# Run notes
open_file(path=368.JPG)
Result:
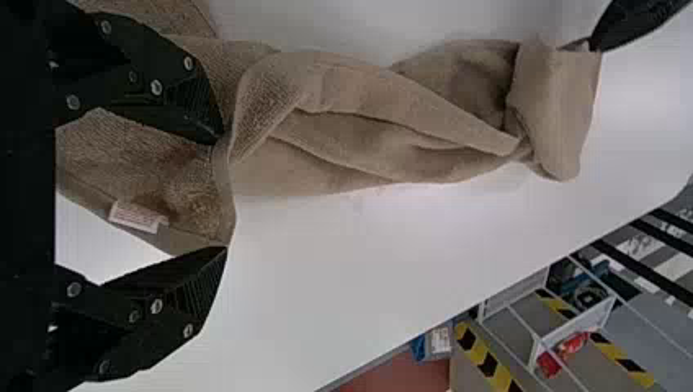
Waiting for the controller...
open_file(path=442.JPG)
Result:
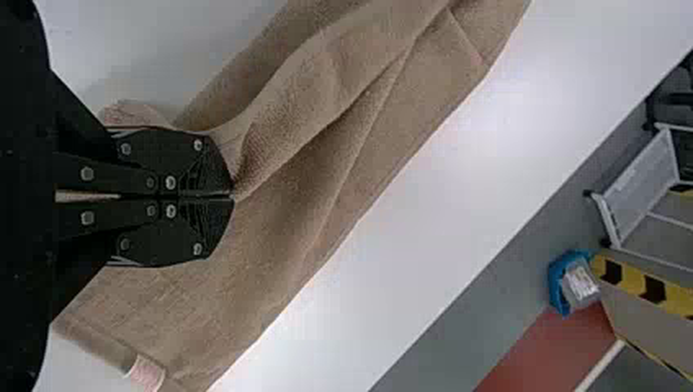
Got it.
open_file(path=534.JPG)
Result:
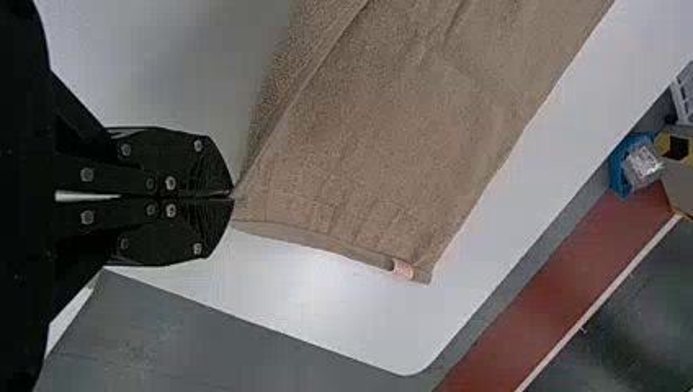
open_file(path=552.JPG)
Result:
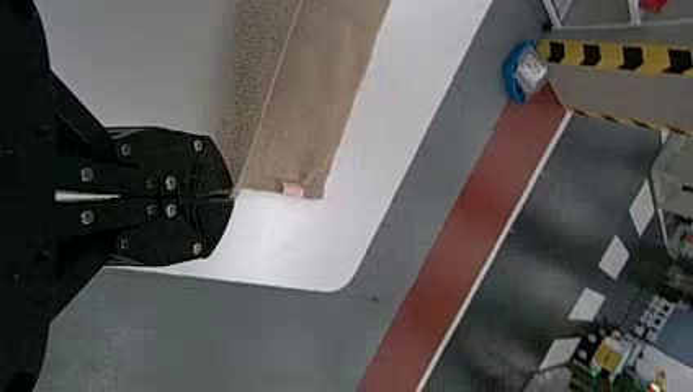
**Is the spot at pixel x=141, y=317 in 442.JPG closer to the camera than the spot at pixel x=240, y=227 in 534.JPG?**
Yes.

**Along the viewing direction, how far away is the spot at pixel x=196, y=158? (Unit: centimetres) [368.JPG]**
25.0 cm.

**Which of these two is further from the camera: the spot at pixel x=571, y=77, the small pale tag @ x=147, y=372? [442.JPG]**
The spot at pixel x=571, y=77.

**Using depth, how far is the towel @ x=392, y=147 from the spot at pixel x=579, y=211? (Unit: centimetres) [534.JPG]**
200.1 cm.

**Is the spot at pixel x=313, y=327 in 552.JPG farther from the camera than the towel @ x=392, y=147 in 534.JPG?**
Yes.

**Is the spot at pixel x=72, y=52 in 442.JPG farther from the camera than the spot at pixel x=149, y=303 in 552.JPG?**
No.

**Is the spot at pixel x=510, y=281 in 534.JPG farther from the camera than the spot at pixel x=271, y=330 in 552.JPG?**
Yes.

